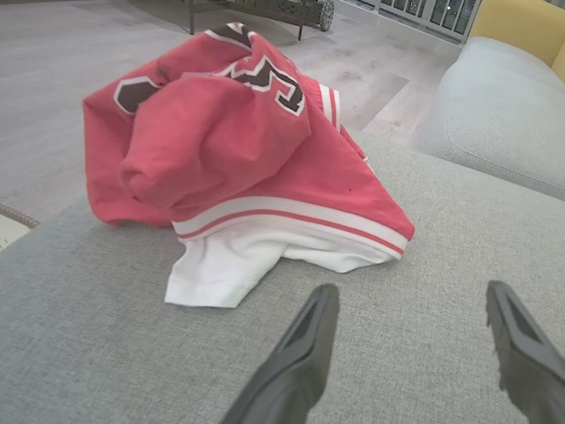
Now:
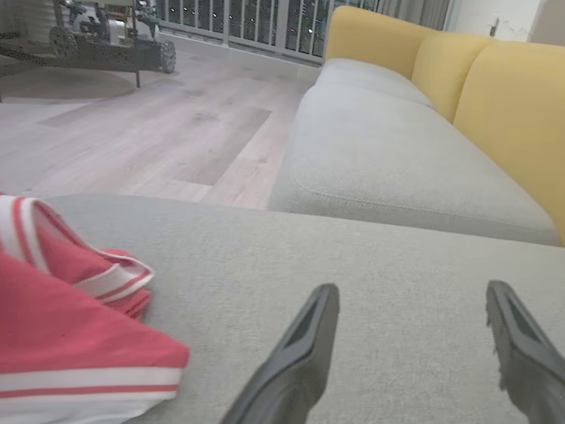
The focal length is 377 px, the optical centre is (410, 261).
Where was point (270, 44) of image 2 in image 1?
[417, 15]
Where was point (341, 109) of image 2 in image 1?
[490, 84]
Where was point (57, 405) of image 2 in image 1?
[335, 238]
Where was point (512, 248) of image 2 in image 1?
out of view
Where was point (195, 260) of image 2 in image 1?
[393, 176]
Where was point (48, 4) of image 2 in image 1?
out of view
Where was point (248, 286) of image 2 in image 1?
[435, 204]
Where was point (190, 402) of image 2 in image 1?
[406, 268]
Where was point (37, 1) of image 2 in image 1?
out of view
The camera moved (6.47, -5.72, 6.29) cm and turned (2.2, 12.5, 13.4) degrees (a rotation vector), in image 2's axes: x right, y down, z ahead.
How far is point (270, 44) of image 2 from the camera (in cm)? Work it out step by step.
Same point in image 1: (417, 15)
Lens distortion: small
Without the rotation = (417, 15) rotated by (-2.2, -12.5, -13.4) degrees = (278, 41)
Parallax in x = 278 − 270 = 8 px, too small to triangulate
Estimated depth ≈ 350.4 cm
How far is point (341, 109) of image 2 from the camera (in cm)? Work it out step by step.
Same point in image 1: (490, 84)
Lens distortion: small
Without the rotation = (490, 84) rotated by (-2.2, -12.5, -13.4) degrees = (367, 99)
Parallax in x = 367 − 341 = 26 px
Pixels from centre = 367 − 410 = -43 px
Depth = (focal length × move right − pixels from centre × move ahead) / parallax = (377 × 6.47 − (-43) × 6.29) / 26 = (2439.19 − (-270.47)) / 26 = 2709.66 / 26 = 104.2 cm
